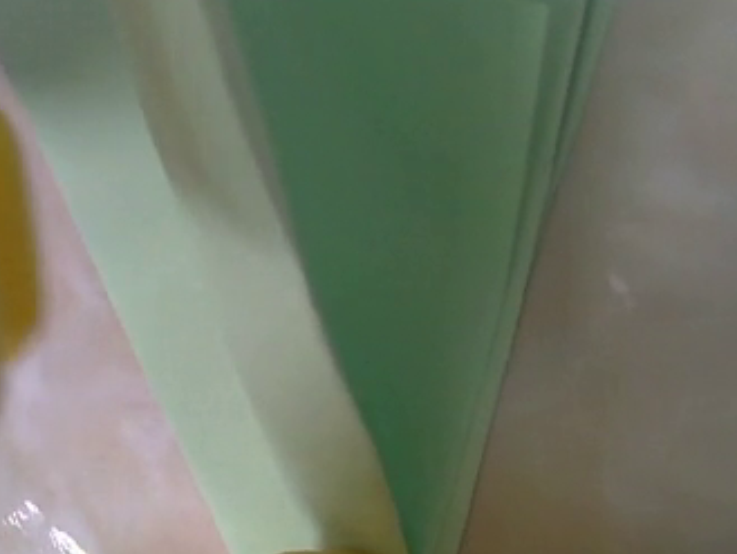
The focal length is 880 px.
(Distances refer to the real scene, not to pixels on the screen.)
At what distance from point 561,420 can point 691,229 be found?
1.9 centimetres

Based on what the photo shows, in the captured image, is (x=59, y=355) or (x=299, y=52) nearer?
(x=299, y=52)

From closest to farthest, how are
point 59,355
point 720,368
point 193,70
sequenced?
point 720,368
point 193,70
point 59,355

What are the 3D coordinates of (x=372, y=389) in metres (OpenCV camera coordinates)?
(0.000, 0.011, 0.084)

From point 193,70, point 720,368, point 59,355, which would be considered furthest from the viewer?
point 59,355

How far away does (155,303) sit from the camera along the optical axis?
10.1cm

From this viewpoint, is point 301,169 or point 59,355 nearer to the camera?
point 301,169

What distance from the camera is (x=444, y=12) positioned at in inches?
2.75

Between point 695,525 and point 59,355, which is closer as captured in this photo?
point 695,525

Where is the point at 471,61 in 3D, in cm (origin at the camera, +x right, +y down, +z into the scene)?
(0.8, -1.7, 7.0)

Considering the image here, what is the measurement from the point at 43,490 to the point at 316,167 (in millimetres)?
76

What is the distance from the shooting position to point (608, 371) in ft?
0.23

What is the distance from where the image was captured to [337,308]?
8.4 cm

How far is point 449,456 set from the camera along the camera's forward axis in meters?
0.08

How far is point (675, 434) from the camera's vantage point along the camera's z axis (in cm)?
6.8

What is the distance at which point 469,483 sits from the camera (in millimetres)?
80

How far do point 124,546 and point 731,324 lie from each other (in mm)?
87

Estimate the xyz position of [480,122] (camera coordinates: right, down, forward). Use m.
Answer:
(0.009, -0.012, 0.070)

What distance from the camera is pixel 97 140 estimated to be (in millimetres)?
100

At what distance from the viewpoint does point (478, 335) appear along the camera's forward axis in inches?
2.98

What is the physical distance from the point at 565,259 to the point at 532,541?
2.6 cm
